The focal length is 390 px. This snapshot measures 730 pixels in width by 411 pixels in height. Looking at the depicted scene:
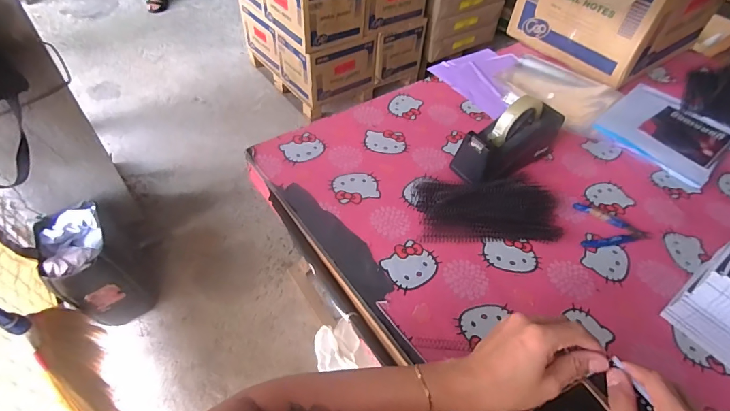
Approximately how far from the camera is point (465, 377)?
36.1 centimetres

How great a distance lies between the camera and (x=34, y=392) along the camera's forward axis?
844 millimetres

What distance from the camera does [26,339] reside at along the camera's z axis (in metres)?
0.90

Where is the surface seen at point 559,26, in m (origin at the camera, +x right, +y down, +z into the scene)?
(0.499, -0.461, 1.012)

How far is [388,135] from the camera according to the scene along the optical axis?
81.0cm

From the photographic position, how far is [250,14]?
7.794 ft

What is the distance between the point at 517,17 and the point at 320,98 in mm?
1285

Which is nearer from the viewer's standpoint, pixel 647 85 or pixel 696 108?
pixel 696 108

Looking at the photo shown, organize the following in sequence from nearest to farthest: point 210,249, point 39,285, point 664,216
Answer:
point 664,216 → point 39,285 → point 210,249

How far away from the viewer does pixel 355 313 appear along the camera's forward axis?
1.891 ft

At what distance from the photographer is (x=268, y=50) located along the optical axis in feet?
7.79

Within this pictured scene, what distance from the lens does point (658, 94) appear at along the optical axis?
3.214 ft

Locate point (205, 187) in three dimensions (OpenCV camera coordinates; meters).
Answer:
(-0.768, -0.087, 1.905)

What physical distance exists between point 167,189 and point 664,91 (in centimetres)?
197.7

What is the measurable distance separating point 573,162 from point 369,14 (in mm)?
1608

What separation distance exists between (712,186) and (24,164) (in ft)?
5.62

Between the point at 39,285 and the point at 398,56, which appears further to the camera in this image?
the point at 398,56

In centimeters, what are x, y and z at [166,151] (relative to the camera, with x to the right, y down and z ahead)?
(-109.9, -30.0, 218.3)

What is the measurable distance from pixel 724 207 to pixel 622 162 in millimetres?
182

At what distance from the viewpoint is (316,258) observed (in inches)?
23.98

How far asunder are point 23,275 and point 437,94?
1.20 m

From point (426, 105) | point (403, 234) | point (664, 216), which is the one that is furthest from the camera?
point (426, 105)

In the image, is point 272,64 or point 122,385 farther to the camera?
point 272,64
